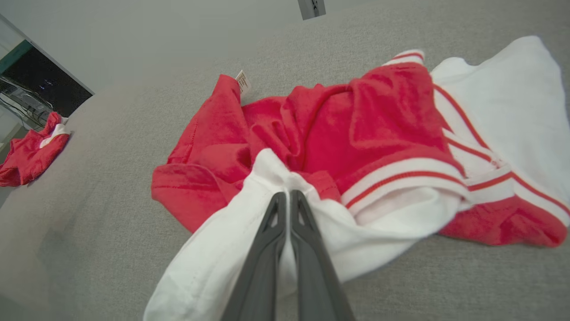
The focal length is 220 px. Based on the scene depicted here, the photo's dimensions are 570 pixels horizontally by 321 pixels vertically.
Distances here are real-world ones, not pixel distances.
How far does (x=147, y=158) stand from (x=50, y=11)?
858 mm

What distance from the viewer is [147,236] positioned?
0.236m

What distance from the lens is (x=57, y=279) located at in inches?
10.21

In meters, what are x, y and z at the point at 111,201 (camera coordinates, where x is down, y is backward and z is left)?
(0.031, -0.288, 0.231)

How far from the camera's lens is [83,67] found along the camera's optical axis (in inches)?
32.93

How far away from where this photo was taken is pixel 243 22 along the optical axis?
0.631 meters

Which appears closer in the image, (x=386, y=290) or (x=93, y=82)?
(x=386, y=290)

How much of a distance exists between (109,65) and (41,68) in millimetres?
992

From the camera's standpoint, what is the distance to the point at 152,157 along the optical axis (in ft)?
0.955

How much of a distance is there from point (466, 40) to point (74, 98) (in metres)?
2.075

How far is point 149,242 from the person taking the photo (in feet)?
0.752

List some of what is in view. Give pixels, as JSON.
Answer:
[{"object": "red garment", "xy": [31, 147]}]

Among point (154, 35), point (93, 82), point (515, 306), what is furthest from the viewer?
point (93, 82)

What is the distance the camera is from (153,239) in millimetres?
229

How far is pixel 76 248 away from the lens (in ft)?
0.896

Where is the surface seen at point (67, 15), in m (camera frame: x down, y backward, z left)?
(-0.531, -0.665, 0.704)

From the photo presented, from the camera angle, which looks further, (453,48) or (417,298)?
(453,48)

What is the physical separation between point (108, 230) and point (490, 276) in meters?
0.366
